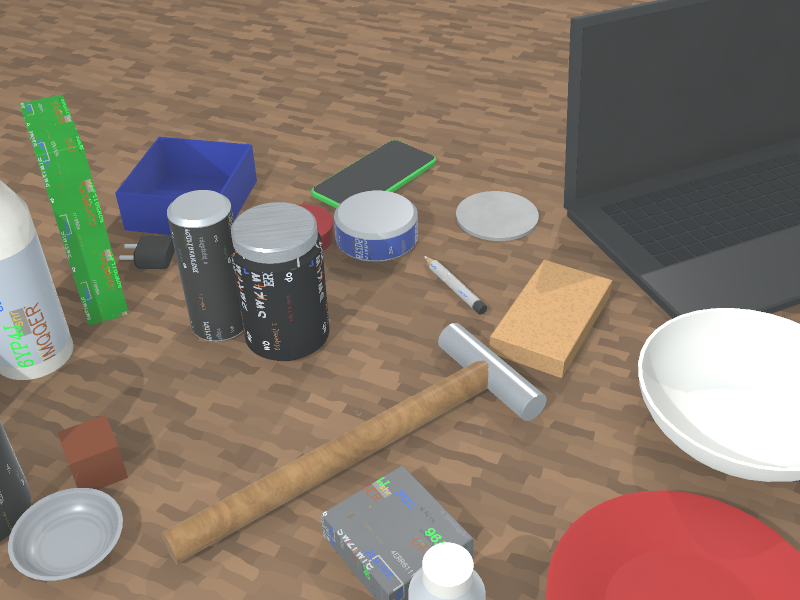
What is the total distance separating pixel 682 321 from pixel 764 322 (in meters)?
0.070

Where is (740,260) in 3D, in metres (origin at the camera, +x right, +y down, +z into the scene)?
(0.332, -0.039, 0.890)

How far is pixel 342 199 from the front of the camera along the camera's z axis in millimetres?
989

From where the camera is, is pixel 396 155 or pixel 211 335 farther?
pixel 396 155

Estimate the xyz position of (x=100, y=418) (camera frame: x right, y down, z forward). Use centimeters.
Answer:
(-23.3, 9.2, 70.8)

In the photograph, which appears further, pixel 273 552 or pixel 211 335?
pixel 211 335

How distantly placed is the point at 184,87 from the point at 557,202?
54.0 cm

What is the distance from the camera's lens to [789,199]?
0.969 meters

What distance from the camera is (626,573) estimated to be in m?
0.633

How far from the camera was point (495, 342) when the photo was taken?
0.800 meters

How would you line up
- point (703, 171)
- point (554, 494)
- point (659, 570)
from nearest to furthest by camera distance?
1. point (659, 570)
2. point (554, 494)
3. point (703, 171)

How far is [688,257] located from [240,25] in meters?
0.797

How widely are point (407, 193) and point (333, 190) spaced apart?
82mm

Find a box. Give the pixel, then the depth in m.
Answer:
[75,207], 0.772 m

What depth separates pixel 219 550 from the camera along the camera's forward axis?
658mm

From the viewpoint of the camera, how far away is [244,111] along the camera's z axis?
1162mm

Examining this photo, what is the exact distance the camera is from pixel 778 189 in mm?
983

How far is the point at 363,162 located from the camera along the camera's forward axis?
1.047 metres
